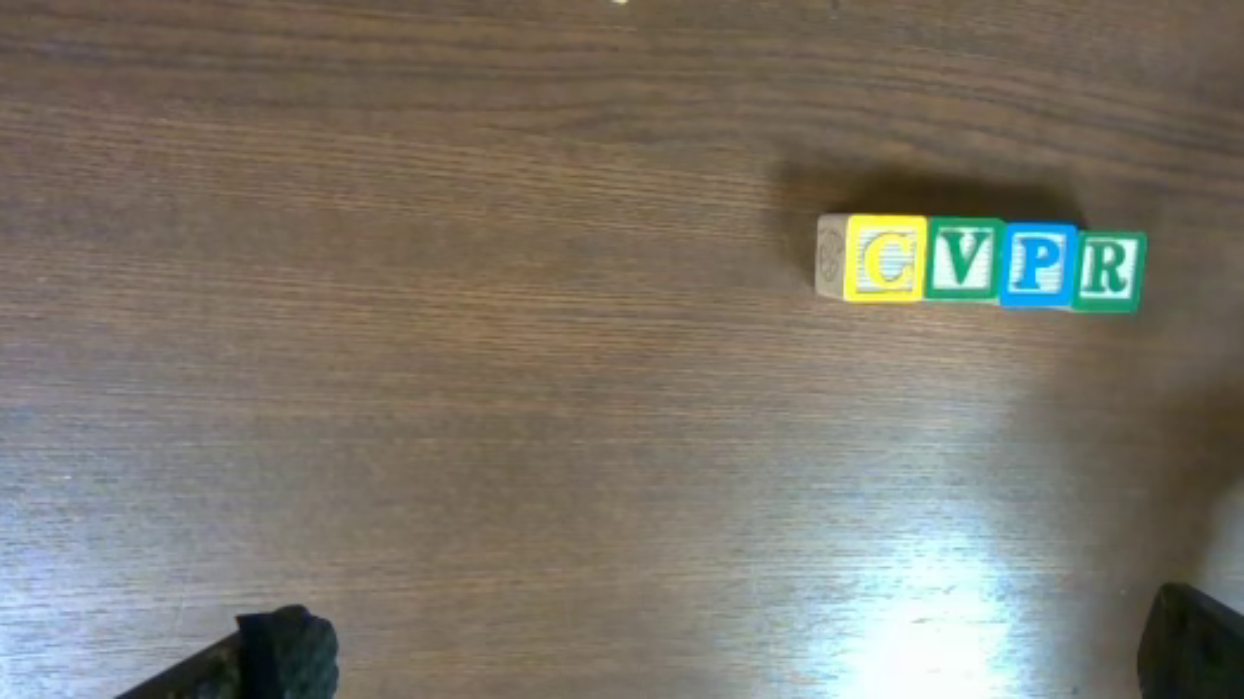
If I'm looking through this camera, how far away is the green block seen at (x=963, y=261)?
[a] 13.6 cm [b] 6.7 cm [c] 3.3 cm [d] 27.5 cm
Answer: d
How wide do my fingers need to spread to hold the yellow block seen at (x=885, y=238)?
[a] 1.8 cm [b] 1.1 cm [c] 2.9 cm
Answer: c
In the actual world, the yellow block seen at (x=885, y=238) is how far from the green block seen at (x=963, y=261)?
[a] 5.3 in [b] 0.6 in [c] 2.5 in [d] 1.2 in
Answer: d
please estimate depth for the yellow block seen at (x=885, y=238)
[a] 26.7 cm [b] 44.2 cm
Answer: a
